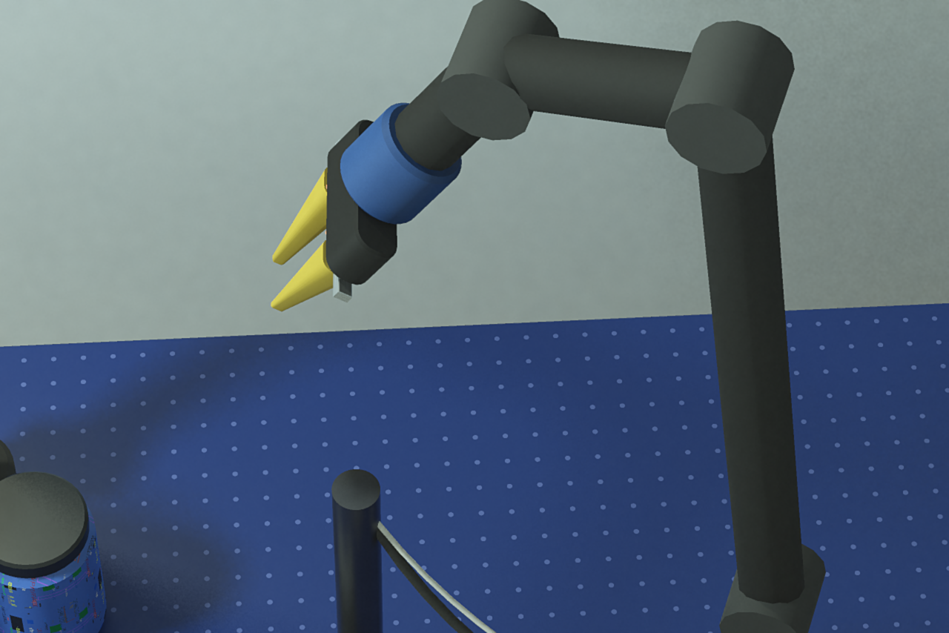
- point (672, 127) z distance from camera: 5 ft.
- point (778, 274) z distance from camera: 6 ft.
- point (385, 522) z distance from camera: 7 ft.
- point (696, 89) z distance from camera: 5 ft.
